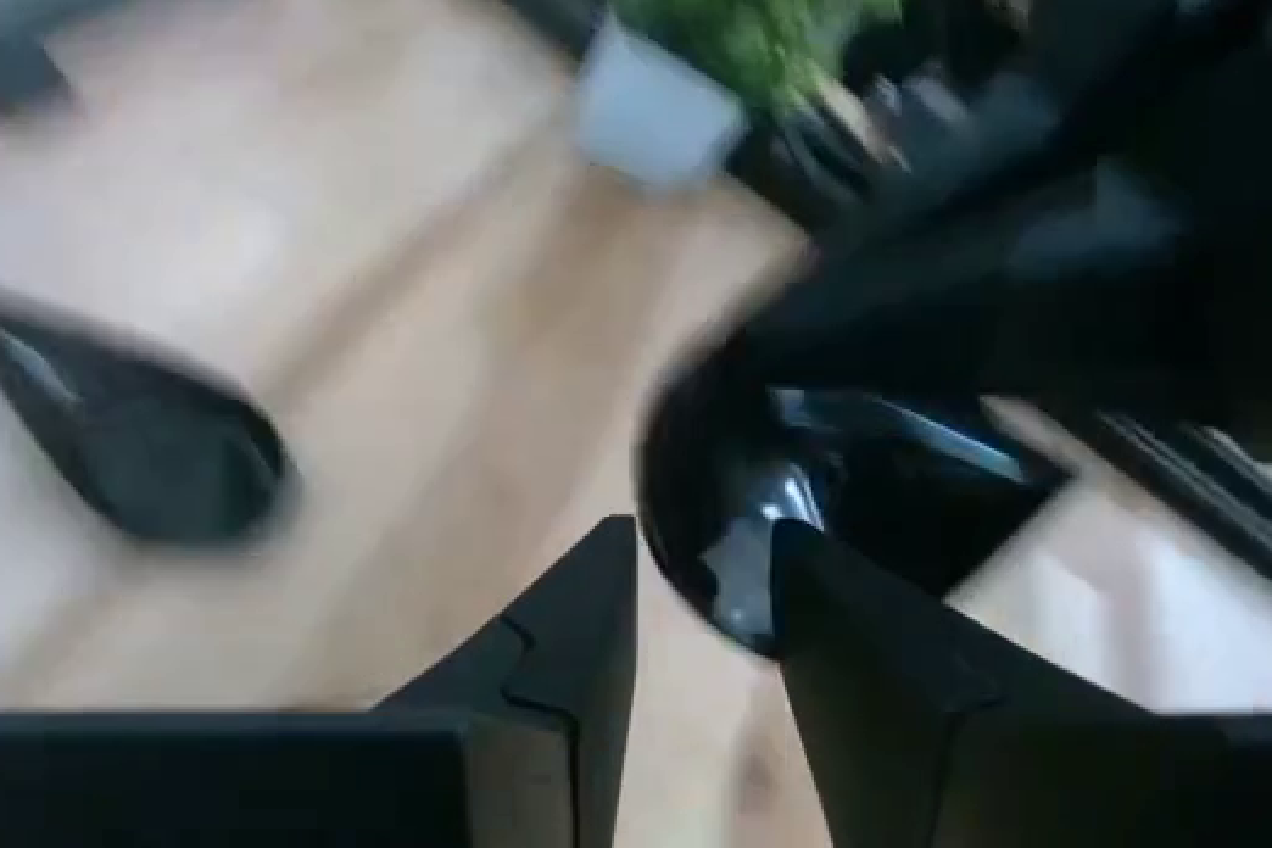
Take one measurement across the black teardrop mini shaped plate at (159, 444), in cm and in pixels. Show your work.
True span ≈ 3.8 cm
Opposite edges: (56, 468), (120, 340)
Span in the image = √((120 − 56)² + (468 − 340)²) = 143 px
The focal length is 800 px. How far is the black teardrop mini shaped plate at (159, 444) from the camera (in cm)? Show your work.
Distance from the camera = focal length × true span ÷ span in the image = 800 × 3.8 ÷ 143 = 21.3 cm
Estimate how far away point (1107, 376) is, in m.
0.116
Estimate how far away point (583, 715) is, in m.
0.062
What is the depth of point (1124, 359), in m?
0.114
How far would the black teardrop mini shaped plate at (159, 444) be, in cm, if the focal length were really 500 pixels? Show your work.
Distance from the camera = focal length × true span ÷ span in the image = 500 × 3.8 ÷ 143 = 13.3 cm
